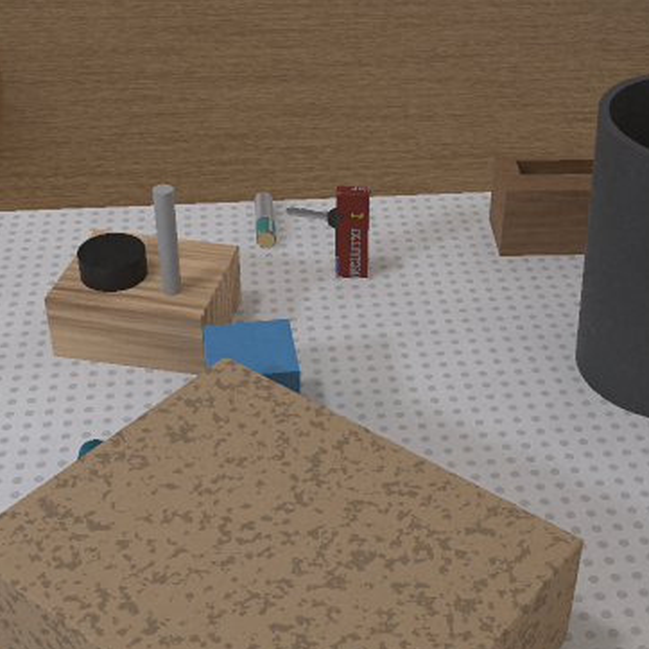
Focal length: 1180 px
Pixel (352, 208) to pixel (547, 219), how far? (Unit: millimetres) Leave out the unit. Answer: 109
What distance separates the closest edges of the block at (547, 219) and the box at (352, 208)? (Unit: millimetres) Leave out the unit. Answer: 73
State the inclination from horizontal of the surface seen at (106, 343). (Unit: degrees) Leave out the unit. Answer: 90
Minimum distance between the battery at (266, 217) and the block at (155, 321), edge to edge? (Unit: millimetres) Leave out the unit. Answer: 49
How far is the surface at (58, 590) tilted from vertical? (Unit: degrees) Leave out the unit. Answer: 90
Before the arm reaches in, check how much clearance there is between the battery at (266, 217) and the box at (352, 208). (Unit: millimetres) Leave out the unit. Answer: 38
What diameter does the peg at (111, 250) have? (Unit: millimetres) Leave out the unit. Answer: 31
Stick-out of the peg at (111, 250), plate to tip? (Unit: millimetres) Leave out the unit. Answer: 13
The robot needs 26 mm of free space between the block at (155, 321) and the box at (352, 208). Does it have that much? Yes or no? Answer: yes
